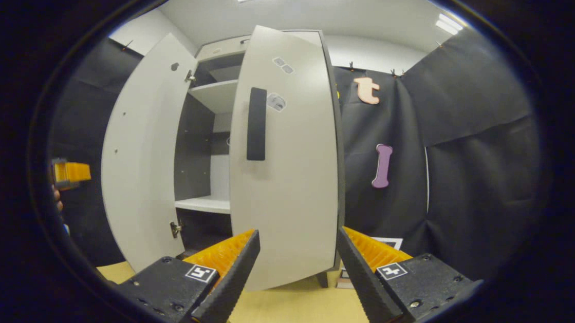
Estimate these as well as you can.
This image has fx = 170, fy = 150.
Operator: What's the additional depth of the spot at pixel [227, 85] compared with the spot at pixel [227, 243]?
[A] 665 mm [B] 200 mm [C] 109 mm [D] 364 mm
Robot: [D] 364 mm
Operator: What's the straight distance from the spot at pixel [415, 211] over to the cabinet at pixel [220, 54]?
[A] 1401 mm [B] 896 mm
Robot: [A] 1401 mm
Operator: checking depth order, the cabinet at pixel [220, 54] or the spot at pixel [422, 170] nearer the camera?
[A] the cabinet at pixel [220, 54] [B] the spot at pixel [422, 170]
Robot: [A] the cabinet at pixel [220, 54]
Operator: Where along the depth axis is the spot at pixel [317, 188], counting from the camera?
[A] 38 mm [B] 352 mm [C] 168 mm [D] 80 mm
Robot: [B] 352 mm
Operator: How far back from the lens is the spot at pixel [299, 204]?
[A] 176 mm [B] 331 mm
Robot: [B] 331 mm
